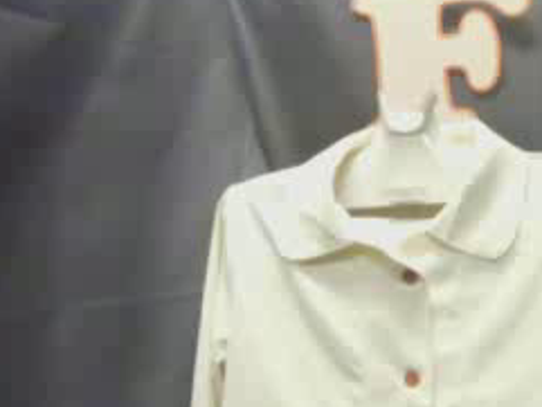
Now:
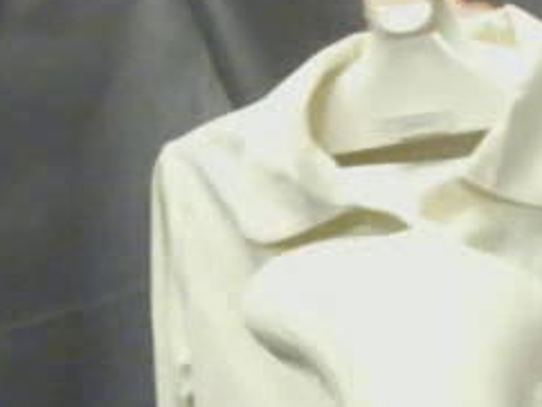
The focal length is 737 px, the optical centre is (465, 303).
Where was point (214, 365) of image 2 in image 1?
[245, 339]
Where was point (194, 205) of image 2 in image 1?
[246, 231]
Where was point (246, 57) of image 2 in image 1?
[278, 127]
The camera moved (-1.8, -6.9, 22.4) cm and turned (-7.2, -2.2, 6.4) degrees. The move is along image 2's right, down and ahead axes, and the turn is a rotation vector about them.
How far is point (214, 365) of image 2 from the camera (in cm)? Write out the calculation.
Same point in image 1: (245, 339)
Lens distortion: too large to triangulate
Estimated depth: about 45.2 cm
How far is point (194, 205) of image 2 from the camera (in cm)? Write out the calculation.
Same point in image 1: (246, 231)
Lens distortion: too large to triangulate
Estimated depth: about 46.2 cm
